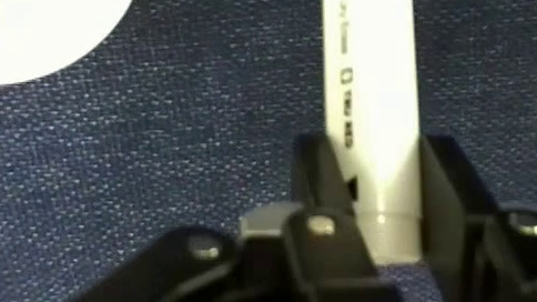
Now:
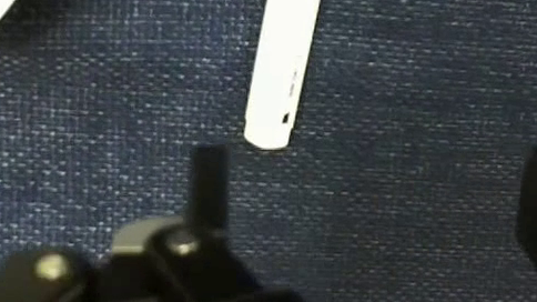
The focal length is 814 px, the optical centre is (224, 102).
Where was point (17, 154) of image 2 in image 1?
[126, 91]
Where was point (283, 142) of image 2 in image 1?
hidden
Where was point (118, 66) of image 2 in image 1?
out of view
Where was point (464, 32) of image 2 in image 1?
out of view
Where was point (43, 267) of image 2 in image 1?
on the gripper
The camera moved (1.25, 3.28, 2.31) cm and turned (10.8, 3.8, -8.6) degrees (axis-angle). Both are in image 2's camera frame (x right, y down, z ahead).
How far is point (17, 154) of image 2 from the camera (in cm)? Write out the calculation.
In image 1: (126, 91)
Lens distortion: small
Corrected for the turn = (126, 91) rotated by (-10.8, -3.8, 8.6) degrees = (60, 227)
Parallax in y = 227 - 154 = 73 px
Pixels from centre = 227 - 102 = 125 px
Depth = (focal length · move down - pixels from centre · move ahead) / parallax = (814 · 3.28 - 125 · 2.31) / 73 = (2669.92 - 288.75) / 73 = 2381.17 / 73 = 32.6 cm
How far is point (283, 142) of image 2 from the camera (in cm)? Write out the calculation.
In image 1: hidden, so can't triangulate
Depth by eye ≈ 33.0 cm
